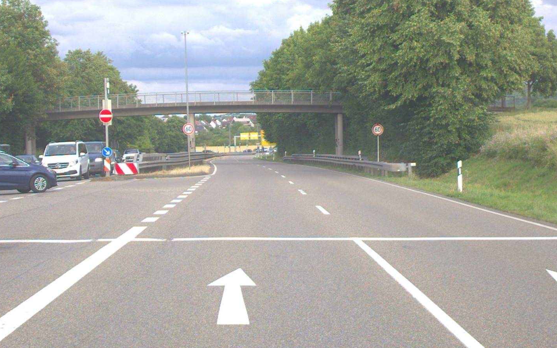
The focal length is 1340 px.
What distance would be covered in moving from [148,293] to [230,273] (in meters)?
2.19

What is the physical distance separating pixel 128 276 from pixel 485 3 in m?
53.3

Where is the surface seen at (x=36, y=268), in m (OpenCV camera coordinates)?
(-3.00, 1.16, 16.54)

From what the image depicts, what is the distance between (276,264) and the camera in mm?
16568

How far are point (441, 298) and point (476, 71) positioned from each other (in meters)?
51.4

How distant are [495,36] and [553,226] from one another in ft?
128

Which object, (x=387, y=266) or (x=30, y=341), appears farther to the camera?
(x=387, y=266)

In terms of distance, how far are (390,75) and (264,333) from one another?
2090 inches

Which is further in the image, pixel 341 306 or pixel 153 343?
pixel 341 306

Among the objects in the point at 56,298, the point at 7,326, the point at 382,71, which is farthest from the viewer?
the point at 382,71

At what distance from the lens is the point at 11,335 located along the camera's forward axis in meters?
10.5

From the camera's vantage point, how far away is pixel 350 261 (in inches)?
665

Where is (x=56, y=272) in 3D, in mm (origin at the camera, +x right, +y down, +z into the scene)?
(-2579, 1142, 15551)

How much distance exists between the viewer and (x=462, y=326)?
11.1 metres

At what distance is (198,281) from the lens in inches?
573

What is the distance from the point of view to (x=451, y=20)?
61522 millimetres

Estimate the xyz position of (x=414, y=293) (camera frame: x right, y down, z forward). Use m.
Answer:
(1.35, 1.18, 13.39)

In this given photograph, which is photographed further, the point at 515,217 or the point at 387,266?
the point at 515,217

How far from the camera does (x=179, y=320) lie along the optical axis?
11.3m

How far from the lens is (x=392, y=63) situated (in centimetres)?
6355

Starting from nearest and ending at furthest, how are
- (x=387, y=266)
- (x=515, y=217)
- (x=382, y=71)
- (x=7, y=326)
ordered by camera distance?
1. (x=7, y=326)
2. (x=387, y=266)
3. (x=515, y=217)
4. (x=382, y=71)

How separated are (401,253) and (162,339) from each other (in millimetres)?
8312

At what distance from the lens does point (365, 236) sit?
21.8 meters
